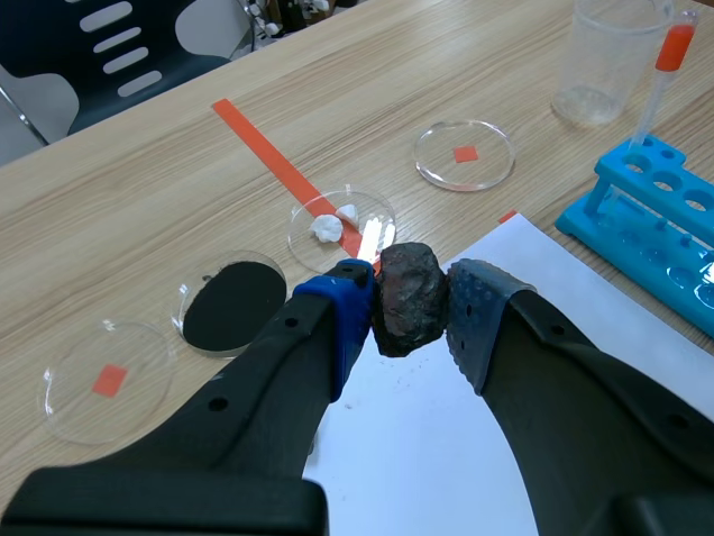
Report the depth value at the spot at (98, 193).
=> 41.6 cm
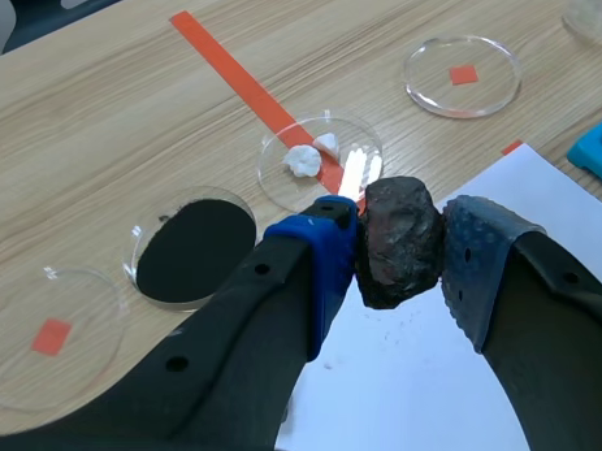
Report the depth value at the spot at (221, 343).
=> 8.1 cm
